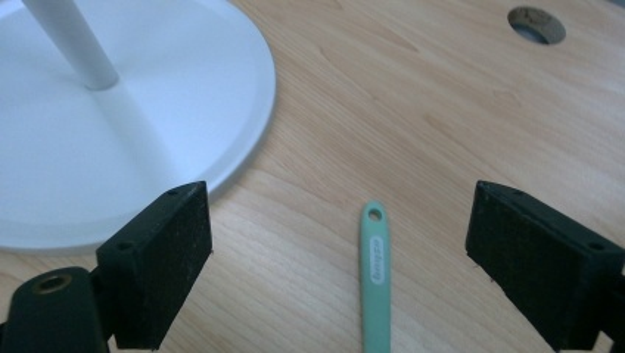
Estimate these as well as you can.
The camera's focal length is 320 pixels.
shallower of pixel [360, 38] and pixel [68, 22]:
pixel [68, 22]
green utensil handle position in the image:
[375, 271]
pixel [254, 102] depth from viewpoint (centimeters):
19.6
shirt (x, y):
shirt not visible
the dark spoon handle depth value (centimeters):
not visible
